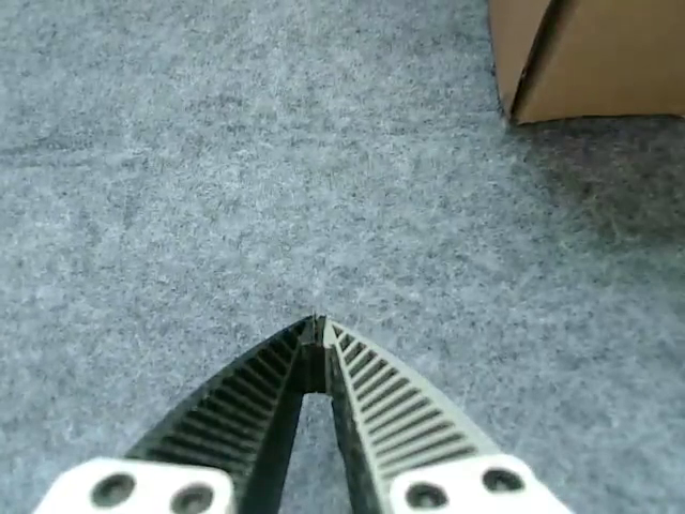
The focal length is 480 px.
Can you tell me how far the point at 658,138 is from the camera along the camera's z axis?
5.63 inches

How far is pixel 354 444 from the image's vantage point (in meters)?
0.092

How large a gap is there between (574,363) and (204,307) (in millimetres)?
106

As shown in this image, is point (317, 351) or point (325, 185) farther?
point (325, 185)

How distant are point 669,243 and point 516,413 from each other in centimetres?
6.5

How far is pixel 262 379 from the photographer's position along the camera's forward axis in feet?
0.337

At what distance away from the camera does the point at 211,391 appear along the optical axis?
9.7 centimetres

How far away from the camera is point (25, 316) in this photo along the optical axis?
0.503 ft

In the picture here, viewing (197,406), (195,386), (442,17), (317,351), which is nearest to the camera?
(197,406)

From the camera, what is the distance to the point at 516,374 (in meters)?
0.132

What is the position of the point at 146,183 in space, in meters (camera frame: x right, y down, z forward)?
(-0.065, -0.024, 0.160)

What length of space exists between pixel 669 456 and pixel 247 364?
10.9cm

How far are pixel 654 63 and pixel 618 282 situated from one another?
5.7cm

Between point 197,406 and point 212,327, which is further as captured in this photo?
point 212,327

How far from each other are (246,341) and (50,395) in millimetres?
62

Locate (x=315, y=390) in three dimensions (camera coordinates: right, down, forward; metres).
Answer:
(-0.007, 0.033, 0.121)

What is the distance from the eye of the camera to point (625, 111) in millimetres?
141

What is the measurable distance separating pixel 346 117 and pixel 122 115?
0.078 meters

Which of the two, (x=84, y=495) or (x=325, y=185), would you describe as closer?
(x=84, y=495)

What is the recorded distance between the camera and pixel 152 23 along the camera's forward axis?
0.578ft

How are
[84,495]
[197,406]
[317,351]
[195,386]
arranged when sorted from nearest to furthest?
[84,495], [197,406], [317,351], [195,386]

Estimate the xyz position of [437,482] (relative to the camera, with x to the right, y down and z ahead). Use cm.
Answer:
(1.4, 3.4, 7.2)

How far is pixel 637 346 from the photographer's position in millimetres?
130
